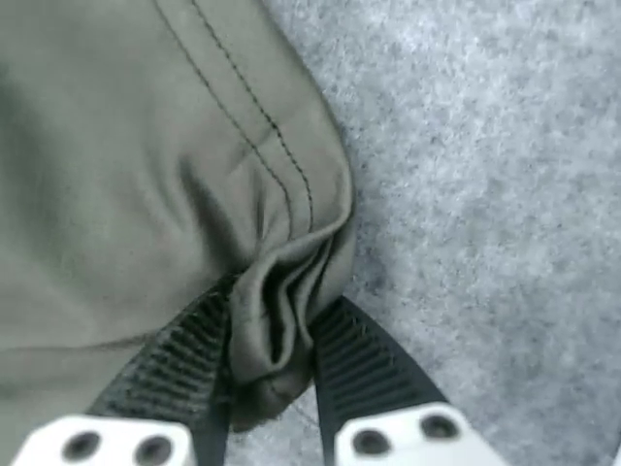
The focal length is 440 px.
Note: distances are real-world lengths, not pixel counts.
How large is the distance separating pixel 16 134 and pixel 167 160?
0.133 feet

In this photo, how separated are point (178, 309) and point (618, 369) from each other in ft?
0.421

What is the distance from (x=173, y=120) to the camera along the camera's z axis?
11.5 cm

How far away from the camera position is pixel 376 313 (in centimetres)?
12.9

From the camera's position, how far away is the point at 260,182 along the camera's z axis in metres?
0.118

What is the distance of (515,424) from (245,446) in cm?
8.3

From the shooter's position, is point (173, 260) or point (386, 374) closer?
point (386, 374)

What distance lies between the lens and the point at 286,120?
0.375 ft

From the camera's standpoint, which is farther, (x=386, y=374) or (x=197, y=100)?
(x=197, y=100)

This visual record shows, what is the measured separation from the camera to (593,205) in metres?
0.121

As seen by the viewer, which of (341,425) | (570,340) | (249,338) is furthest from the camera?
(570,340)

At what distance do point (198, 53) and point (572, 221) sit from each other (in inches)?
4.32

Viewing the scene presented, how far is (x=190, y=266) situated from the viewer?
122 mm

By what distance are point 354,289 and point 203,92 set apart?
6.8 cm

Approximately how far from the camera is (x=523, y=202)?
122 millimetres

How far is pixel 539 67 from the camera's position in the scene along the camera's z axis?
11.6 cm

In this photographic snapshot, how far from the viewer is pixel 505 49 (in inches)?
4.54

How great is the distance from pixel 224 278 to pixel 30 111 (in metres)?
0.067

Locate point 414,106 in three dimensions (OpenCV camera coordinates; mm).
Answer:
(30, -33, 119)

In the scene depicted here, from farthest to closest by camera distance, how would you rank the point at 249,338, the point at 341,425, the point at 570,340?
the point at 570,340
the point at 249,338
the point at 341,425

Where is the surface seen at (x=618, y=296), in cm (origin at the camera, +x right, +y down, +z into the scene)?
(8.8, 2.0, 12.4)

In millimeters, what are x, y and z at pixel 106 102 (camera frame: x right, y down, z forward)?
(-52, -33, 116)

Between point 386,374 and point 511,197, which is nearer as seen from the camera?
point 386,374
